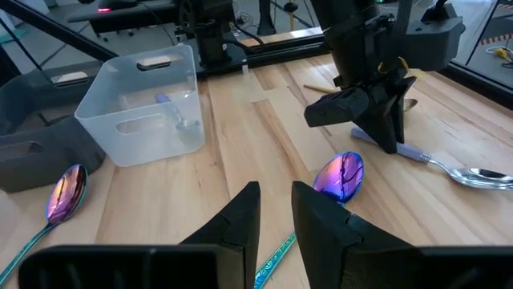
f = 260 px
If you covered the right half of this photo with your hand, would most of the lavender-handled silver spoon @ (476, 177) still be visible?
no
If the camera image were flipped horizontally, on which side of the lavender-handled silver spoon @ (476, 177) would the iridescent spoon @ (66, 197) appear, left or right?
right
